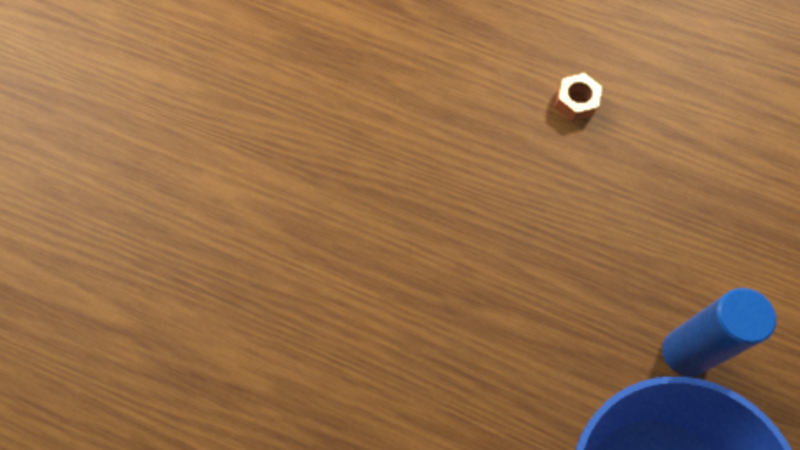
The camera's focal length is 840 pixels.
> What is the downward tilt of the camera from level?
about 68°
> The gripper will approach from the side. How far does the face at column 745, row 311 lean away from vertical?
about 90°
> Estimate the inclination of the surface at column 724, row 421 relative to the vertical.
about 17°
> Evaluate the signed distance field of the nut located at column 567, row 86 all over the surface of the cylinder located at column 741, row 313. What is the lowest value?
about 152 millimetres
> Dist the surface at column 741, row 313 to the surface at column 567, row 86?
about 198 millimetres
